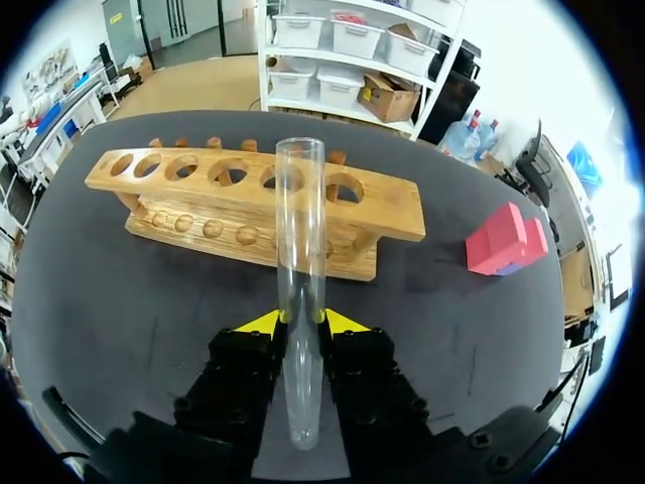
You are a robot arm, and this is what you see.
camera range to the tube at (302, 233): 90 mm.
estimated depth of pixel (423, 86): 1093 mm.
range to pixel (379, 79): 1073 mm.
the wooden rack at (202, 193) distance from viewpoint: 95 mm.
pixel (447, 145) depth value: 1206 mm.
d(the wooden rack at (202, 193), pixel (249, 277)): 87 mm.
